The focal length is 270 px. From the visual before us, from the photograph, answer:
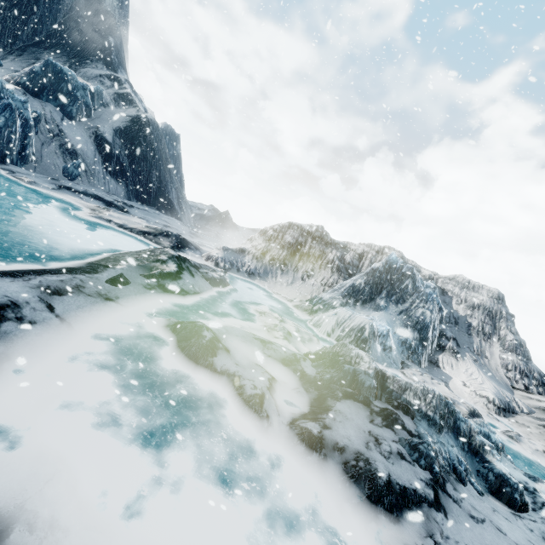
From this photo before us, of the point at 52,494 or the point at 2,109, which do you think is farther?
the point at 2,109

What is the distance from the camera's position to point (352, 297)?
51.4 ft

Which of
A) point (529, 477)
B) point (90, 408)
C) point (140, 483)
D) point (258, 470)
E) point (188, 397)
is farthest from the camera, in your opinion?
point (529, 477)

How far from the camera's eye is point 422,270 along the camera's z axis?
2116 cm

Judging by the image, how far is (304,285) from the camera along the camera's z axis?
1817cm

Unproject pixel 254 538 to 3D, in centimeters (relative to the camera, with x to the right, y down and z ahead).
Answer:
(-21, 307, 315)

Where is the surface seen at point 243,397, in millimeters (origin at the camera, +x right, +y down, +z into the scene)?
(-542, 2302, 5027)

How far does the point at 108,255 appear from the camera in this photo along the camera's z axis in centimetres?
980

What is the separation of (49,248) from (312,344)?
9469mm

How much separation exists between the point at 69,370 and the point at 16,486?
1885 millimetres

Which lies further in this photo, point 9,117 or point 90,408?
point 9,117

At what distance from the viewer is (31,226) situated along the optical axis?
10.3 m

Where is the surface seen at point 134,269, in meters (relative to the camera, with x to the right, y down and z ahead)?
(-4.43, -0.10, 8.73)

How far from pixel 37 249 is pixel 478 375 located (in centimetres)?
1862

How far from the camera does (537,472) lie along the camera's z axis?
791 cm

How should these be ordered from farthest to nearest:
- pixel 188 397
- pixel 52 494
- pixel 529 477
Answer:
pixel 529 477 > pixel 188 397 > pixel 52 494

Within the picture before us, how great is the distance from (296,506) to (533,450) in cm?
981

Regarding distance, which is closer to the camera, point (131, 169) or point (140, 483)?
point (140, 483)

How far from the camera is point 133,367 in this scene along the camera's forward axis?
16.6ft

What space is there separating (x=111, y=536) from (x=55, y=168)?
97.1ft

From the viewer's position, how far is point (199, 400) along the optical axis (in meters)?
4.98

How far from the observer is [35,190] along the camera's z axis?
1628cm

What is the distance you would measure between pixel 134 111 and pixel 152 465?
43045 mm
